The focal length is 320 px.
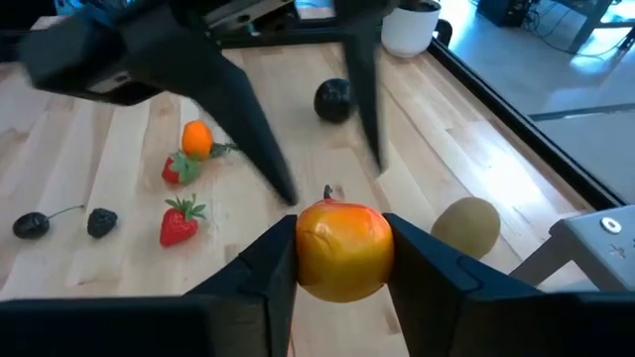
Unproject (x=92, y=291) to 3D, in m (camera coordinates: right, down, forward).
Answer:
(-0.184, 0.095, 0.265)

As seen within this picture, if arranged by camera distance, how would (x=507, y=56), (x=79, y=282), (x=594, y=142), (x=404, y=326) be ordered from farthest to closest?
1. (x=507, y=56)
2. (x=594, y=142)
3. (x=79, y=282)
4. (x=404, y=326)

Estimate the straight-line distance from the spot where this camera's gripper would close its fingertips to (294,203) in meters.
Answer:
0.031

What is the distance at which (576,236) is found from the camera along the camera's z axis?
0.544ft

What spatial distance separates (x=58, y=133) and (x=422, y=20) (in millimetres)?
554

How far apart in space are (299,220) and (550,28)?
3.713 metres

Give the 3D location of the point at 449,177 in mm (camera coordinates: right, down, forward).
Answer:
(159, 1, 384)

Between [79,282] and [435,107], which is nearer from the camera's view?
[79,282]

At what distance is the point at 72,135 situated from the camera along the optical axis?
39.5cm

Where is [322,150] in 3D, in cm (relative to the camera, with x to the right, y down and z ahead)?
(0.9, -3.2, 40.3)

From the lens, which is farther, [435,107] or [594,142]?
[594,142]

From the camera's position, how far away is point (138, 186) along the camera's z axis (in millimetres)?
345

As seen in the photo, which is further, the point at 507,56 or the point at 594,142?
the point at 507,56

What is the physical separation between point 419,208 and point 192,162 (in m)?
0.248

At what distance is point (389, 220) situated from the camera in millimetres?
100

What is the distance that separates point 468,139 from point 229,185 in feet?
1.042

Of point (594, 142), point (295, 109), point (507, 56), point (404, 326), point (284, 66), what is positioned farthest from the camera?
point (507, 56)

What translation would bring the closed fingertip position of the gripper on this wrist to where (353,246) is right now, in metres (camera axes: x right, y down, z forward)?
(0.000, 0.000, -0.023)

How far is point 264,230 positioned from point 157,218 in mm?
107

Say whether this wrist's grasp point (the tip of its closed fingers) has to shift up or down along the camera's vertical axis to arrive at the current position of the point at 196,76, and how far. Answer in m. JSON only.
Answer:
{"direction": "up", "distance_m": 0.055}

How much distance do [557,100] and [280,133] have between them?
2.447 metres

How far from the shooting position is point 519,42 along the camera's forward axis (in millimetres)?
2791

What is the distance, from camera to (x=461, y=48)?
8.614ft

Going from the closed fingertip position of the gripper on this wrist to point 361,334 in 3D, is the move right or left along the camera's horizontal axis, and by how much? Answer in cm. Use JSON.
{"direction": "right", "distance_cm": 2.6}

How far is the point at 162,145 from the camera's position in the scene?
15.44 inches

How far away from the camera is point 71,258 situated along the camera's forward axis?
0.284 metres

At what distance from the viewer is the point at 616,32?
9.094ft
